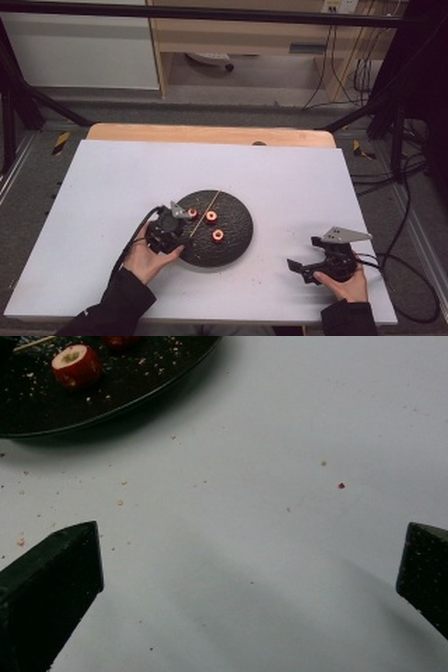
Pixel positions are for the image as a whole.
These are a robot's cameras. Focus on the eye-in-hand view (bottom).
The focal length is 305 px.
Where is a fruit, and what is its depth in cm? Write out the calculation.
Pixel: (75, 364)
Endpoints: (56, 377), (97, 357)
Apparent span = sqrt((97 - 56)^2 + (377 - 357)^2) = 46 px
Real span: about 2.9 cm
Distance = focal length * real span / apparent span = 305 * 2.9 / 46 = 19.2 cm
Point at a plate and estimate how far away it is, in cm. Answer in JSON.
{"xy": [64, 405], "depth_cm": 19.7}
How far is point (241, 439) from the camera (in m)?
0.166
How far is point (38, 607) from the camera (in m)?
0.061
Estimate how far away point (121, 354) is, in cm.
22.9
